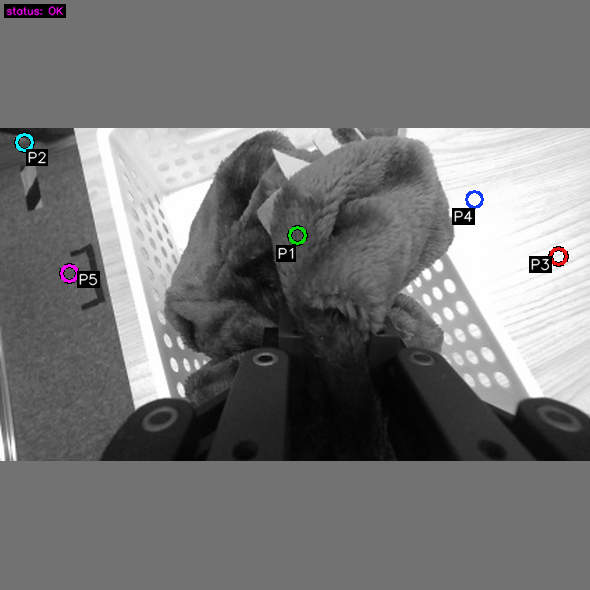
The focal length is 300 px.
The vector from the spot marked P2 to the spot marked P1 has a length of 1.379 meters.
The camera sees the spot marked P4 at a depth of 0.254 meters.
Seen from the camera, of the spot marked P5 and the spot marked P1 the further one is the spot marked P5.
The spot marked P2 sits 1.000 meters from the camera.
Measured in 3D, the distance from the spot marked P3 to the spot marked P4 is 0.079 meters.
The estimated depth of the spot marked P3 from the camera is 0.239 meters.
